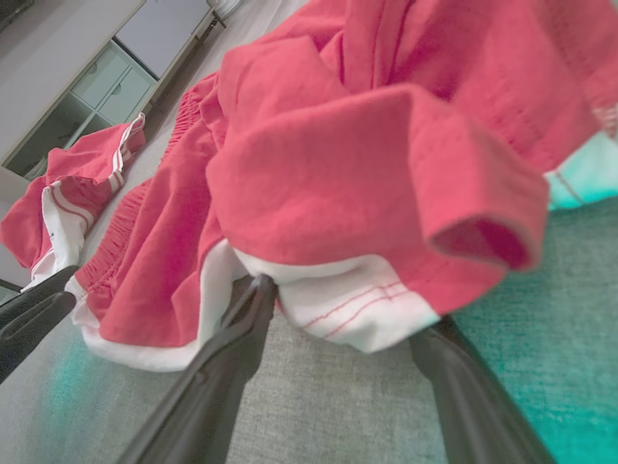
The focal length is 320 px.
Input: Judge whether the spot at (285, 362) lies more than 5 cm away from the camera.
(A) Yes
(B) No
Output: (A)
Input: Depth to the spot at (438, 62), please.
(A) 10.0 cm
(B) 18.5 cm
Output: (A)
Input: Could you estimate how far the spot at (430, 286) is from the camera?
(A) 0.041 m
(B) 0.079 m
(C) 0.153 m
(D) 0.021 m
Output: (B)
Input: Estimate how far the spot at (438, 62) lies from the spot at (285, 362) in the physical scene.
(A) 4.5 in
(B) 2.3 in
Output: (A)
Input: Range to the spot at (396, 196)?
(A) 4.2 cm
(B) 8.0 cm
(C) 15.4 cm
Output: (B)
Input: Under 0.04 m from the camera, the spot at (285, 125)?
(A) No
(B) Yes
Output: (A)
